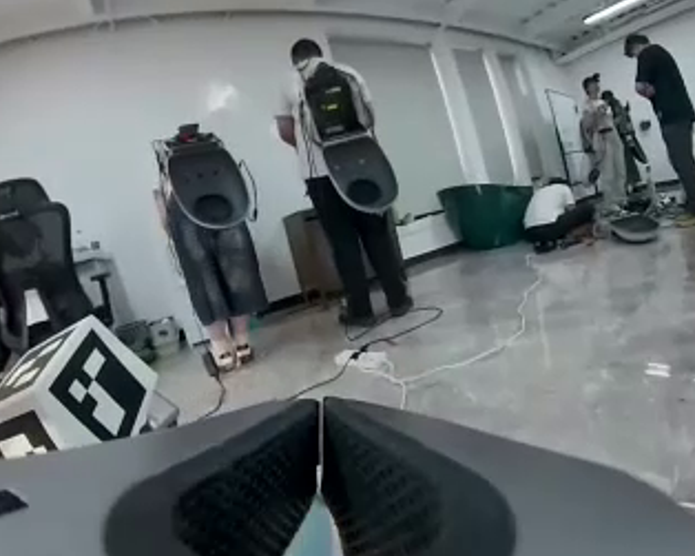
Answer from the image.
Prompt: Tell me how far into the scene the point at <304, 322> sits, measured from the camera. I need it in m. Number only.
Response: 2.23

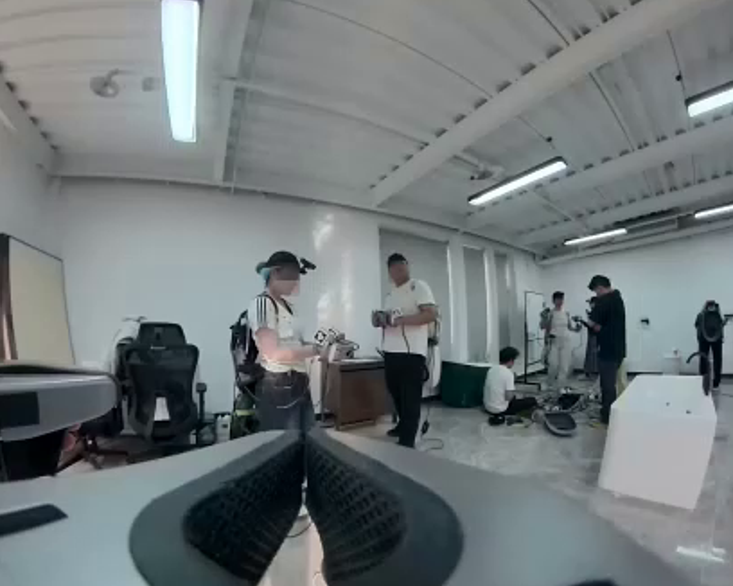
Prompt: Tell me how far into the scene the point at <123, 110> sits, measured from the camera. I need it in m. Number only.
Response: 1.37

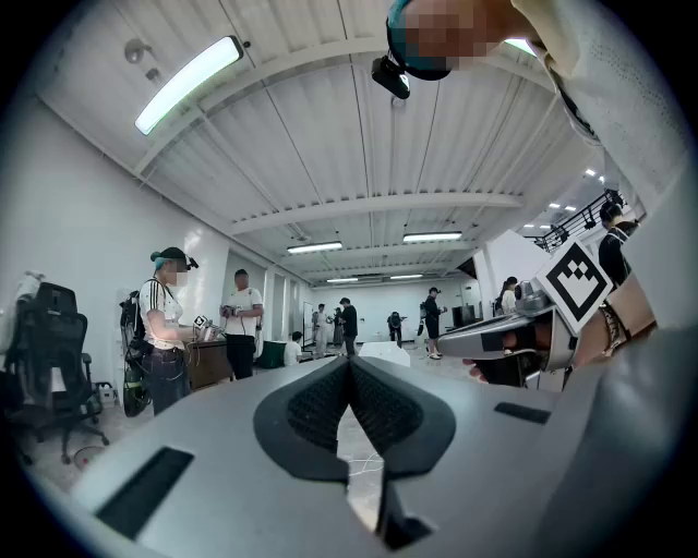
Prompt: Tell me how far into the scene the point at <235, 261> sits, measured from the camera. I need it in m. Number only.
Response: 2.94

